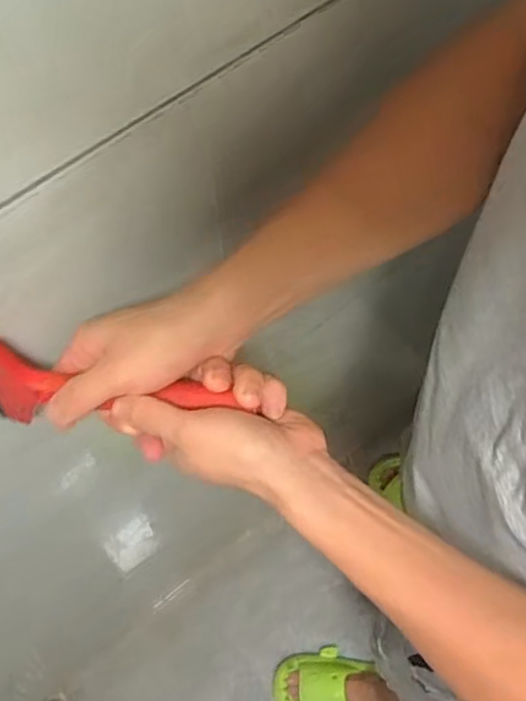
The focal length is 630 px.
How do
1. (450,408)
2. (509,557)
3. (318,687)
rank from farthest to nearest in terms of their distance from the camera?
(318,687), (450,408), (509,557)

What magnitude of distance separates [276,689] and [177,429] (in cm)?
106.6

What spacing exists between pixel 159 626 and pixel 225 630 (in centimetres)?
14.5

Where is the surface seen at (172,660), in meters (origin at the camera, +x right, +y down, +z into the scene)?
(-0.199, 0.677, 1.280)

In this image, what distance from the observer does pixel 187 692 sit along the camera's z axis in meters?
1.259

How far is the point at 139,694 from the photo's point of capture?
1248 mm

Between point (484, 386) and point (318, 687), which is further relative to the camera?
point (318, 687)

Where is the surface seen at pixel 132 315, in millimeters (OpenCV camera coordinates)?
(-78, -19, 379)

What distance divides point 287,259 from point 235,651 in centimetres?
115.9

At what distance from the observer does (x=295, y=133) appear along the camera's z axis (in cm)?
45.7

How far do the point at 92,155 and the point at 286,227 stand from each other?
0.369 feet

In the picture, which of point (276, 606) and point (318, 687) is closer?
point (318, 687)

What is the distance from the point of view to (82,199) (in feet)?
1.210

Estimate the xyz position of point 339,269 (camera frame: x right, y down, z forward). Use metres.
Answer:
(0.046, -0.047, 0.395)

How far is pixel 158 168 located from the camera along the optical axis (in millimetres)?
394

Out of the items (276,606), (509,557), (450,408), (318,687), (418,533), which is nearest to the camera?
(418,533)

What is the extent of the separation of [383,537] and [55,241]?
25.5cm

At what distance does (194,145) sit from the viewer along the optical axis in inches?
15.77

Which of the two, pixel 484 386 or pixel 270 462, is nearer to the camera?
pixel 270 462

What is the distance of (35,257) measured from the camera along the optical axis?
375 mm

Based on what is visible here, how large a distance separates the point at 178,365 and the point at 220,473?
7.1 cm

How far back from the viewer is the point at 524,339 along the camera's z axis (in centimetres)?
36.1

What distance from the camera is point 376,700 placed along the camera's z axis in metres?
1.131
